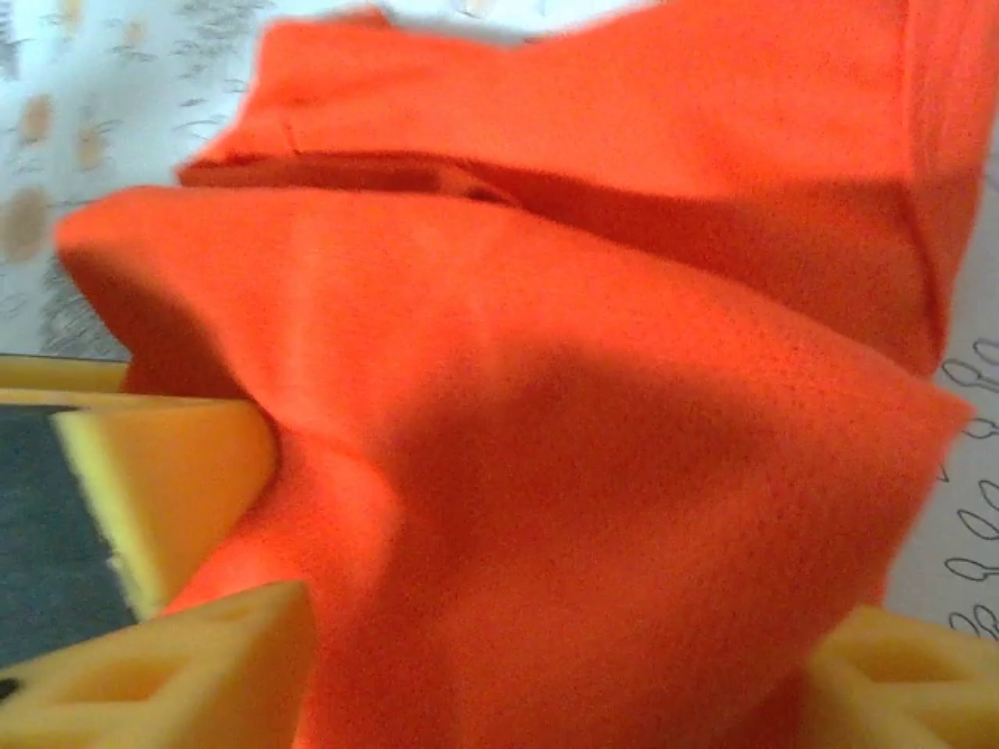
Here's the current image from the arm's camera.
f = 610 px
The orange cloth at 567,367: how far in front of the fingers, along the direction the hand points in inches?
0.7

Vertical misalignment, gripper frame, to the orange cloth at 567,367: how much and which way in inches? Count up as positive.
+1.3

